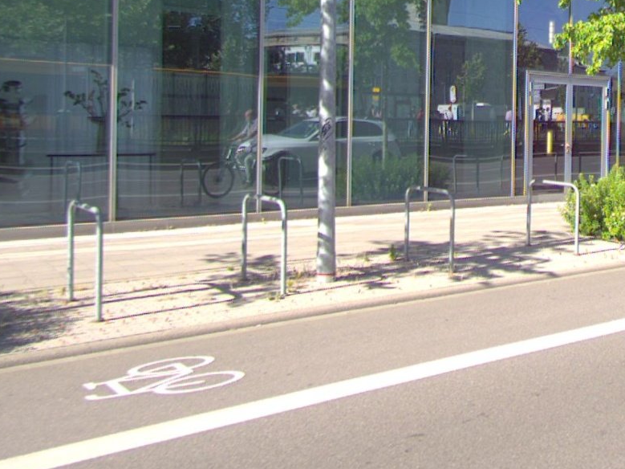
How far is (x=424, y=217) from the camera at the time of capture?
40.0 ft

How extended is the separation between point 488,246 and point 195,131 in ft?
75.7

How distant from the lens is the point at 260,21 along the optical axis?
11297mm

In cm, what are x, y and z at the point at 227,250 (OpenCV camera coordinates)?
(-93, 16, 965)

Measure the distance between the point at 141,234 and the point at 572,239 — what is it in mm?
5547

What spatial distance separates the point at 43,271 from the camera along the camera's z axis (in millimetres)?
8611

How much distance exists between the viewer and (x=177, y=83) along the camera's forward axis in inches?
1310

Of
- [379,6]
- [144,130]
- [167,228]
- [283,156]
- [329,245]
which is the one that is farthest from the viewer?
[144,130]

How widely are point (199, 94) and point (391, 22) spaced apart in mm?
18639

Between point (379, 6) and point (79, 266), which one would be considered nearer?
point (79, 266)

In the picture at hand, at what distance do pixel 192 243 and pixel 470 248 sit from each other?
3.35 meters

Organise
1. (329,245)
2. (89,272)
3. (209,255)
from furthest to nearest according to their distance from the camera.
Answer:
1. (329,245)
2. (209,255)
3. (89,272)

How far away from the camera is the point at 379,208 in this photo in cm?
1276

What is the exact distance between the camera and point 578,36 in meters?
10.1

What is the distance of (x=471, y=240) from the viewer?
34.3ft

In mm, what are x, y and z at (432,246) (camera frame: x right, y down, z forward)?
(1524, 155, 10081)

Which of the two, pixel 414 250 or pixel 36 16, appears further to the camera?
pixel 36 16

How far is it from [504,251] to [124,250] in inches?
171

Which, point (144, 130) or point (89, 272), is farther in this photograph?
point (144, 130)

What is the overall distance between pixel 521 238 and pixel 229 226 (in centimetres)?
394

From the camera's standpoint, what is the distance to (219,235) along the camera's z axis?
1054 centimetres

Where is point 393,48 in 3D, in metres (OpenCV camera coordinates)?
(1.58, -3.48, 15.40)

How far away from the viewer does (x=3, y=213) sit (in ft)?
33.6
